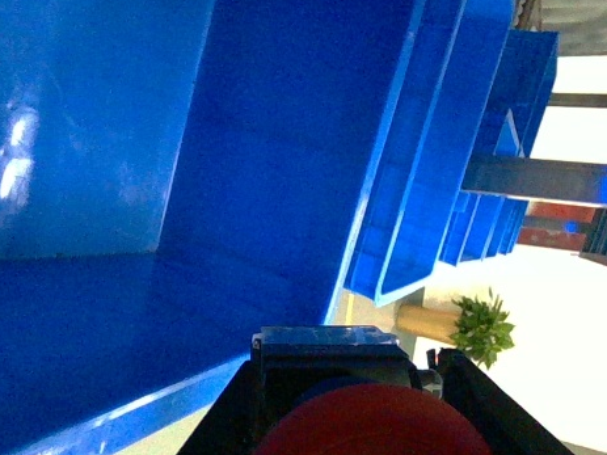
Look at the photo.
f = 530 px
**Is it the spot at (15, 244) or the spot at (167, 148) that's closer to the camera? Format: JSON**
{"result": "spot at (15, 244)"}

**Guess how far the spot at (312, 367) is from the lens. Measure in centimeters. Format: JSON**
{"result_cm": 9.0}

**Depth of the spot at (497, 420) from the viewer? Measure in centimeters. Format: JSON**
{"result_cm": 7.5}

